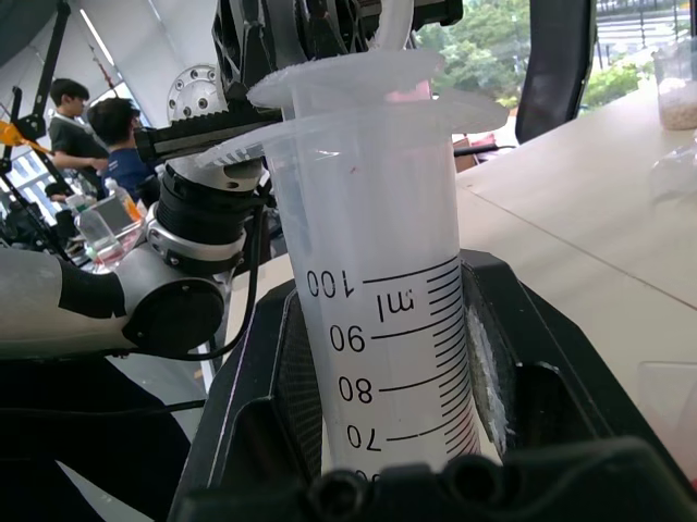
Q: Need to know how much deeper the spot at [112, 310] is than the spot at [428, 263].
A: 0.210 m
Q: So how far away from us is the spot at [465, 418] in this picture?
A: 0.082 m
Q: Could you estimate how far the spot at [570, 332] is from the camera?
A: 0.063 m
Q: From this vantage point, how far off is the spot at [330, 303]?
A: 0.075 m
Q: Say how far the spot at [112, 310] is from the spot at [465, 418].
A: 0.266 m
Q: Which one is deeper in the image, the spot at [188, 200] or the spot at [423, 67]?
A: the spot at [188, 200]
